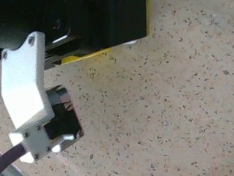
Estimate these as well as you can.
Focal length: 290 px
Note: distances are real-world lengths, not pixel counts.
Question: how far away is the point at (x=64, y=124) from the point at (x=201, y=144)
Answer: 12.2 centimeters

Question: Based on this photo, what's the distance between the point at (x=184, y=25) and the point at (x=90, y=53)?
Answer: 10.8 centimeters

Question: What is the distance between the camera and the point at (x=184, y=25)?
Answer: 26.4 centimeters

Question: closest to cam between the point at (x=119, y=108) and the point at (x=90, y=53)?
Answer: The point at (x=90, y=53)

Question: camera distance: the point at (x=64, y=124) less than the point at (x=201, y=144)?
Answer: Yep

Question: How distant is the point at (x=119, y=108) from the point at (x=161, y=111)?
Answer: 3.9 centimeters

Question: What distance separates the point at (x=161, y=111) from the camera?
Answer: 25.9 centimeters

